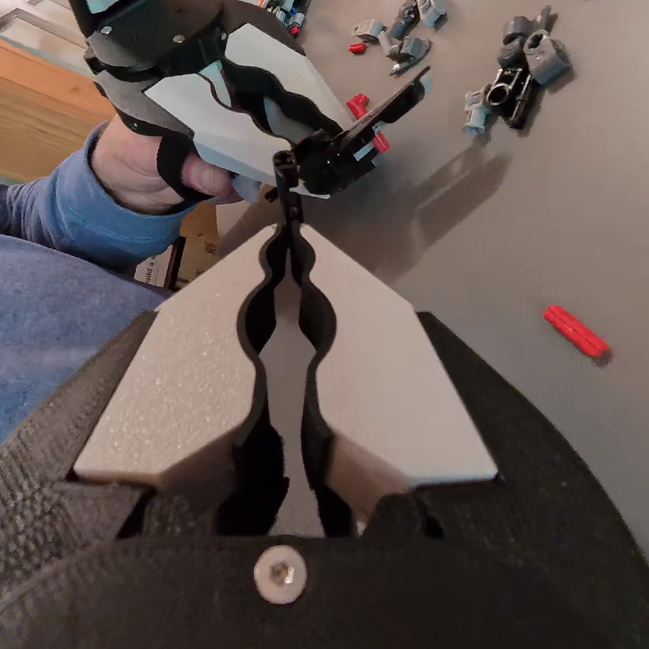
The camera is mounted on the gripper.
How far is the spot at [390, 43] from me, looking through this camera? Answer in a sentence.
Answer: Seen from the camera, the spot at [390, 43] lies at a depth of 21.1 cm.
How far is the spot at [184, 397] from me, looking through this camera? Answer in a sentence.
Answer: Seen from the camera, the spot at [184, 397] lies at a depth of 7.5 cm.
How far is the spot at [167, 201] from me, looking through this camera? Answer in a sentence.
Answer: Seen from the camera, the spot at [167, 201] lies at a depth of 30.8 cm.
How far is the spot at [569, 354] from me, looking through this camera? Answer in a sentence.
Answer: Seen from the camera, the spot at [569, 354] lies at a depth of 11.5 cm.
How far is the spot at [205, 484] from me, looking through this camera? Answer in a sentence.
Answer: Seen from the camera, the spot at [205, 484] lies at a depth of 7.0 cm.
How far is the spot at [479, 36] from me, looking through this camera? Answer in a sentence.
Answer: Seen from the camera, the spot at [479, 36] lies at a depth of 16.2 cm.
